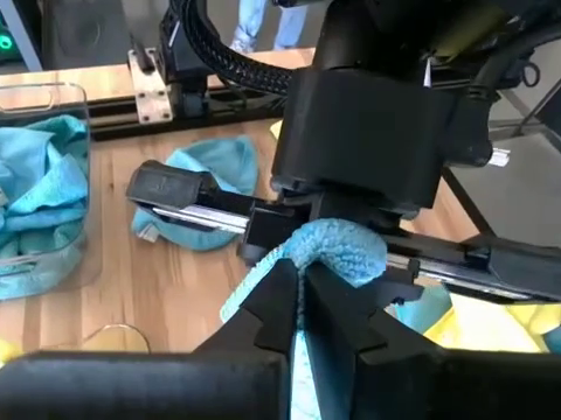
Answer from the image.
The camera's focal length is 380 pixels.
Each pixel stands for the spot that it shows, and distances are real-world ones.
[request] What's the length of the vector from pixel column 527, row 158 to pixel column 279, row 317?
[reply] 95.4 in
[request] What's the 3D distance pixel column 202, row 97 to pixel column 499, row 39?
[reply] 18.8 in
[request] Is the distance from the camera to pixel column 279, row 317 greater than the distance to pixel column 202, row 97? Yes or no?
[reply] no
[request] What's the z-distance of pixel column 499, row 39 from the camera?
[reply] 6.0 in
[request] Depth reading at pixel column 531, row 323?
[reply] 16.0 in
